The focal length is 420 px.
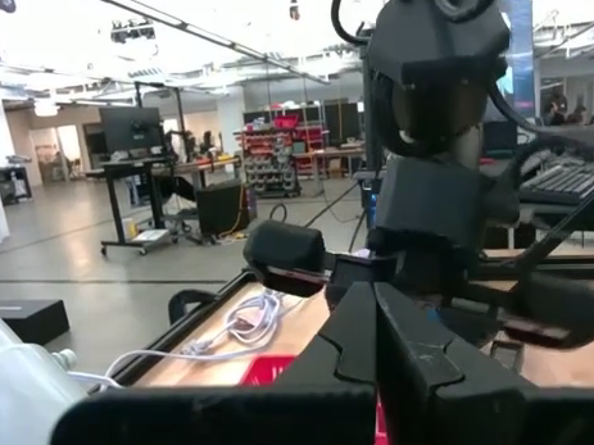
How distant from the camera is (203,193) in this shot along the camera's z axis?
4329 mm

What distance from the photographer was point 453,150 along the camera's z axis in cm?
23.1

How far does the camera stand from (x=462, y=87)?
0.641 ft

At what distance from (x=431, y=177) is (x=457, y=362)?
0.173m

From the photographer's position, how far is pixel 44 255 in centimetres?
458.2

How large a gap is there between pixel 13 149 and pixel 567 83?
6.354 m

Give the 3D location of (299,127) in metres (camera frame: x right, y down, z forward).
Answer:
(0.047, -1.206, 5.324)

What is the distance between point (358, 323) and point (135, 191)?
522.8 cm

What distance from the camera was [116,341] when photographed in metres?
2.490

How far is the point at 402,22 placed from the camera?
0.652 ft

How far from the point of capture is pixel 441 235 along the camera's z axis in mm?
209

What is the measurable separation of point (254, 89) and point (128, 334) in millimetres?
3650

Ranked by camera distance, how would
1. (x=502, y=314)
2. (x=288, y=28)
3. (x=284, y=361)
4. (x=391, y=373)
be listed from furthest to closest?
(x=288, y=28) > (x=284, y=361) > (x=502, y=314) > (x=391, y=373)

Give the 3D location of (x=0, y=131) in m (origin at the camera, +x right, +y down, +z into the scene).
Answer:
(-3.402, -1.051, 5.136)

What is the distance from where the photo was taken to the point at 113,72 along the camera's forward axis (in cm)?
524.9

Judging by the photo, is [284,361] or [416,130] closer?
[416,130]

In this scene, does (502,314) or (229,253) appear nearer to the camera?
(502,314)

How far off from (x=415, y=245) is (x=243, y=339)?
0.410 m

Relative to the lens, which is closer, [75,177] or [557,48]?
[557,48]

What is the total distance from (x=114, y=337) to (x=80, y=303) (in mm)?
782

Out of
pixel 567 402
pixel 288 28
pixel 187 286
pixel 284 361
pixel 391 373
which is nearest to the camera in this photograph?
pixel 567 402

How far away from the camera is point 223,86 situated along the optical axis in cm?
534.3

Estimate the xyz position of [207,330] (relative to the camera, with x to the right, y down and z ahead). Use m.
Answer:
(-0.130, 0.158, 0.622)
